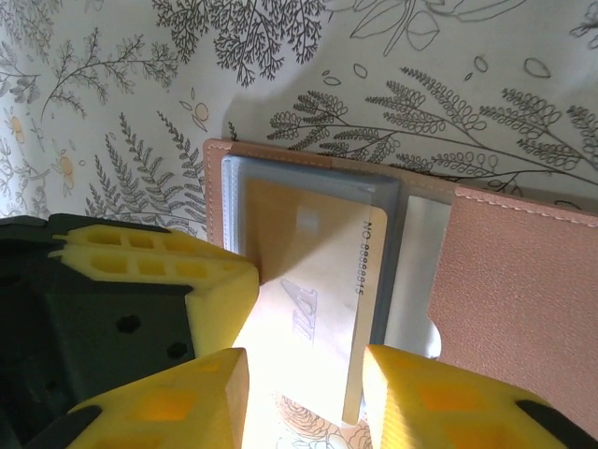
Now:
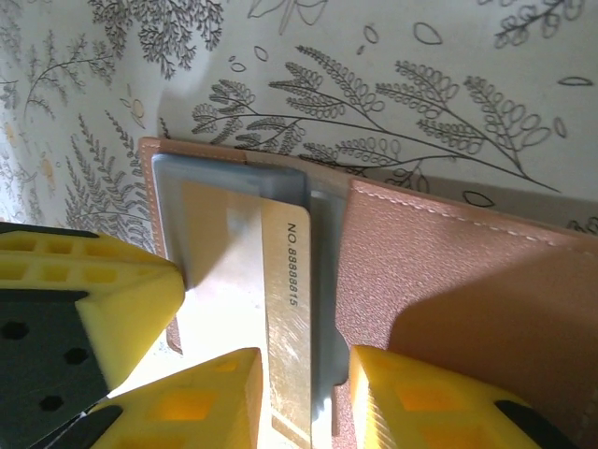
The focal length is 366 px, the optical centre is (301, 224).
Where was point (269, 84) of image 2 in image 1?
[365, 99]
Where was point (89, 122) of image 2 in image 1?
[133, 121]
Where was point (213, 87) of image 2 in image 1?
[300, 97]
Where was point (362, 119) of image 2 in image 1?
[462, 135]
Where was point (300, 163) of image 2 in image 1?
[395, 171]
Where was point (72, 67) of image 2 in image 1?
[120, 67]
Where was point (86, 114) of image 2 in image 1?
[130, 114]
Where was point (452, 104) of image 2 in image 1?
[553, 128]
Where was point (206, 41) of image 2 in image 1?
[298, 54]
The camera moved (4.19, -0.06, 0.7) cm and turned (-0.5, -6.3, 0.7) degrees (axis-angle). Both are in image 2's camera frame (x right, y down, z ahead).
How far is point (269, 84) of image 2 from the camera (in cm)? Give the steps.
Match in image 1: (365, 99)
Lens distortion: small
Without the rotation = (365, 99) rotated by (0.5, 6.3, -0.7) degrees = (406, 91)
Disparity in x = 406 - 269 = 137 px
Pixels from centre = 406 - 301 = 105 px
Depth = (focal length · move right - pixels from centre · move ahead) / disparity = (366 · 4.19 - 105 · 0.7) / 137 = (1533.54 - 73.5) / 137 = 1460.04 / 137 = 10.7 cm
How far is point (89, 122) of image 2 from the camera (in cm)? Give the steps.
Match in image 1: (133, 121)
Lens distortion: small
Without the rotation = (133, 121) rotated by (0.5, 6.3, -0.7) degrees = (178, 124)
Disparity in x = 178 - 89 = 89 px
Pixels from centre = 178 - 301 = -123 px
Depth = (focal length · move right - pixels from centre · move ahead) / disparity = (366 · 4.19 - (-123) · 0.7) / 89 = (1533.54 - (-86.1)) / 89 = 1619.64 / 89 = 18.2 cm
